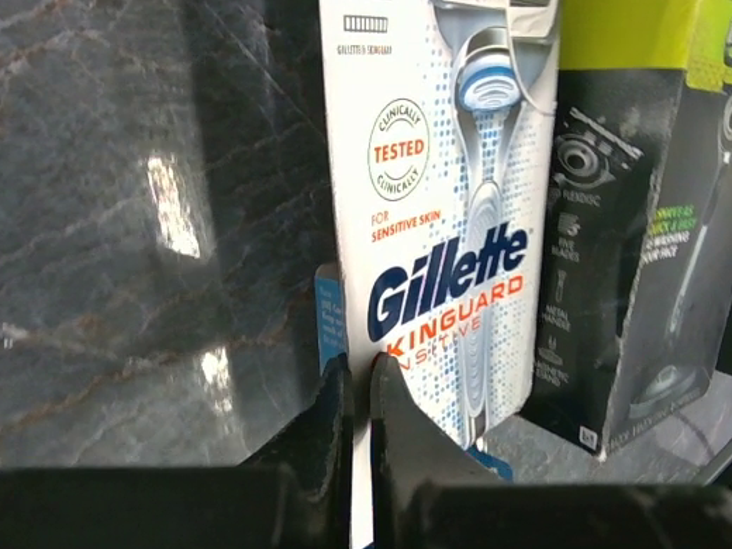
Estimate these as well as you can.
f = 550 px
At what distance from the camera does the surface at (x=361, y=372) appear?
Options: 18.9 cm | 12.8 cm
=> 12.8 cm
Report the point-to-point distance between the Gillette SkinGuard card at pixel (x=441, y=242) and the black-and-green razor box at pixel (x=645, y=230).
Options: 7.4 cm | 15.9 cm
=> 7.4 cm
Which lies at the greater depth: the surface at (x=37, y=111) or the Gillette SkinGuard card at pixel (x=441, y=242)?
Options: the Gillette SkinGuard card at pixel (x=441, y=242) | the surface at (x=37, y=111)
=> the Gillette SkinGuard card at pixel (x=441, y=242)
